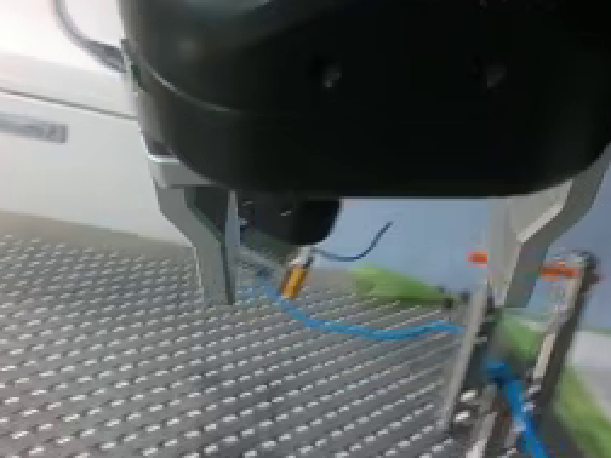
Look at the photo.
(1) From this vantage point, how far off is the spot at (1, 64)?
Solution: 106.2 centimetres
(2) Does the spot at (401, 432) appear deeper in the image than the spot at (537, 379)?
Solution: Yes
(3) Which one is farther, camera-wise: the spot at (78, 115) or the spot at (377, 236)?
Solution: The spot at (78, 115)
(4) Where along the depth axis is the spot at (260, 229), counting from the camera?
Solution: 46.1 centimetres
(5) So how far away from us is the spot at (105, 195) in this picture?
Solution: 109.9 centimetres
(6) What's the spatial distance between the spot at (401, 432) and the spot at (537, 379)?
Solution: 22.1 centimetres
